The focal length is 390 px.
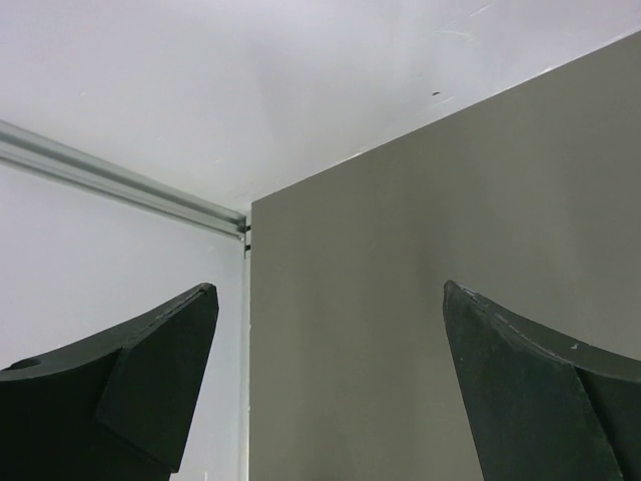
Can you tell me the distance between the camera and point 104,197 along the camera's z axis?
454 millimetres

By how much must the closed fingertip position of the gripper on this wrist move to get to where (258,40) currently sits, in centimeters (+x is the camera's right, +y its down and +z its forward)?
(-5.3, -17.5, 15.2)

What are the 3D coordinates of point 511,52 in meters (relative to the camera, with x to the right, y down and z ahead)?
(0.154, -0.156, 0.321)

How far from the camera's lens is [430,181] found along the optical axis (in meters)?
0.388

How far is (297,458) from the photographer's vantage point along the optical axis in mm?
402

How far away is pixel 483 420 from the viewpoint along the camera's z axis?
0.109 metres

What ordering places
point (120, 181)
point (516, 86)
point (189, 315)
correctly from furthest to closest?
point (120, 181), point (516, 86), point (189, 315)

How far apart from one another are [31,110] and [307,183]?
0.947ft

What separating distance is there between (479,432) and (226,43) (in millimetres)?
307

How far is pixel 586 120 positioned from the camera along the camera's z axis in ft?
1.029

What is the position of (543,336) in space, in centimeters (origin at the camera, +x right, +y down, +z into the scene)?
(5.1, 2.2, 9.1)

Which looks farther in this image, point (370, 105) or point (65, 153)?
point (65, 153)

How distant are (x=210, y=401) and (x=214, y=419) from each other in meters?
0.024

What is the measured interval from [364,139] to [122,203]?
0.298 meters

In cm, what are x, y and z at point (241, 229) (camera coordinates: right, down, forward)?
(-12.5, -1.7, 58.5)

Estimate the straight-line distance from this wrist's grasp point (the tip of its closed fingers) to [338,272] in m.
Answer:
0.282

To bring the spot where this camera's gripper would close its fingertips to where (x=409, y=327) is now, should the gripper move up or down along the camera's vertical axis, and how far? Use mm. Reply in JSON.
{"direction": "down", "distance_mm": 61}

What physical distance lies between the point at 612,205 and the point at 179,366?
1.040 feet

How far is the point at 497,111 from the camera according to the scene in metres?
0.362

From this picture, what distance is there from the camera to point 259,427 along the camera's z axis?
445 mm

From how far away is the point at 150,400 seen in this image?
96 mm

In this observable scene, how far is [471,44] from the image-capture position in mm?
313

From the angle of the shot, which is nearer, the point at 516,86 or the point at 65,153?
the point at 516,86

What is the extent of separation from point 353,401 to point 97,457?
1.092 feet

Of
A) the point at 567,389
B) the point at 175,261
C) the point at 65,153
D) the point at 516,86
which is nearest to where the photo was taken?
the point at 567,389

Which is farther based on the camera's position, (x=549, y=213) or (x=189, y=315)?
(x=549, y=213)

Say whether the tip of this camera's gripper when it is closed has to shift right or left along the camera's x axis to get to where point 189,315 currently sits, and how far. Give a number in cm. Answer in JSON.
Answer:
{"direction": "left", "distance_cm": 4.3}
